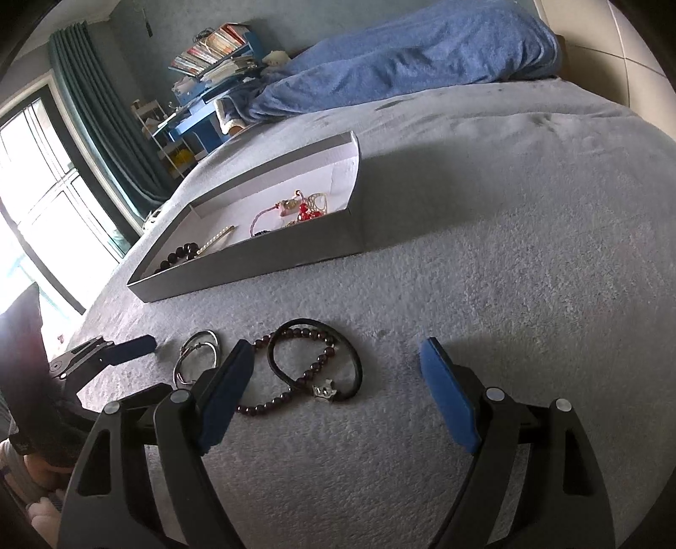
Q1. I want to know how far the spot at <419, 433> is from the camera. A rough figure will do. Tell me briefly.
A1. The spot at <419, 433> has a depth from the camera of 9 cm.

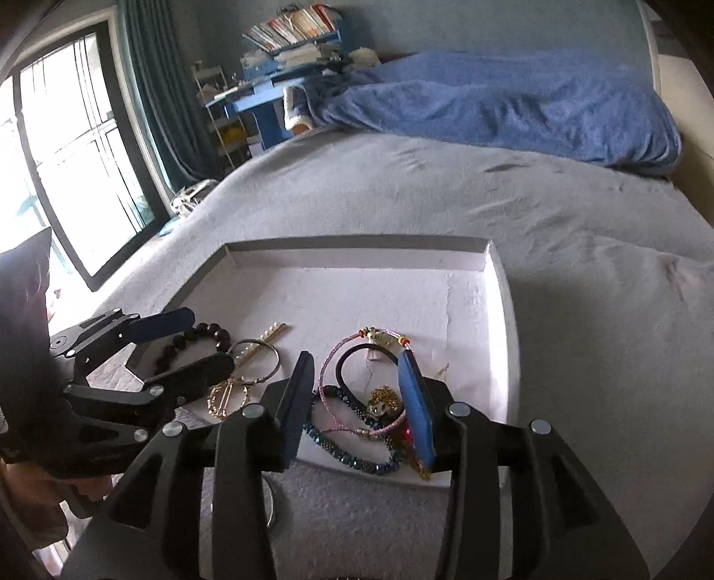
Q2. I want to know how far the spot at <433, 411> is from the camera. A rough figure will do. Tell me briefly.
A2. The spot at <433, 411> has a depth from the camera of 8 cm.

